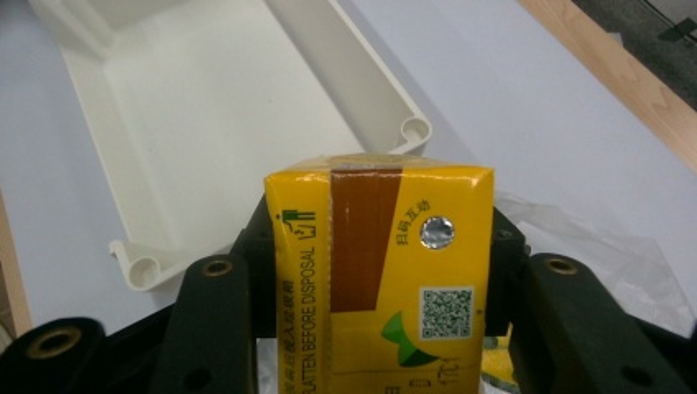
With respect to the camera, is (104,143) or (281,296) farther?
(104,143)

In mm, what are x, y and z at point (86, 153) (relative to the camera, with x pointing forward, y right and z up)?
(305, -225, 37)

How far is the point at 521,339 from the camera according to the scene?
0.073 metres

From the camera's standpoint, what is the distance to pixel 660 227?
268mm

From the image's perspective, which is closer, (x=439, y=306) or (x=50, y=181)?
(x=439, y=306)

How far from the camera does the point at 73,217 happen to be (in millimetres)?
285

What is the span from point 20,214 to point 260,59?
0.236 meters

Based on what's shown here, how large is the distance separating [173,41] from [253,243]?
34.2cm

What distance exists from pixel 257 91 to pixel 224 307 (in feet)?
0.947

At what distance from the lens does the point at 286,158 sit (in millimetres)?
295

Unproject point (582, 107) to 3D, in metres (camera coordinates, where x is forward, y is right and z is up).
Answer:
(0.306, 0.203, 0.077)

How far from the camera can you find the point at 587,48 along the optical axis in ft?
1.157

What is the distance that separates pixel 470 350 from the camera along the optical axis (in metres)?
0.074

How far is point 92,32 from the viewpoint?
1.053 feet

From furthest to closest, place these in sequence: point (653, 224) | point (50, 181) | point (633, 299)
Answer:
point (50, 181)
point (653, 224)
point (633, 299)

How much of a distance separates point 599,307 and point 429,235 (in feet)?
0.102

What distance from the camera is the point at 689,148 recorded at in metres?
0.312

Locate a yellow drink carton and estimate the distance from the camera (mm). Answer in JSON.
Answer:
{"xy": [387, 271], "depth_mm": 72}
